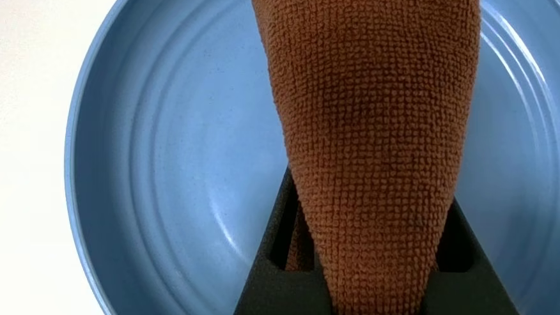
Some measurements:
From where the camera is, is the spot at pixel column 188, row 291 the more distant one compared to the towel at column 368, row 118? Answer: Yes.
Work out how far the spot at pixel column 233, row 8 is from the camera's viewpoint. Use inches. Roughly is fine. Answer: 7 in.
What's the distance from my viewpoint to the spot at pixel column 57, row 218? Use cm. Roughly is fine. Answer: 16 cm.
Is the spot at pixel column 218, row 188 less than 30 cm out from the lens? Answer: Yes.
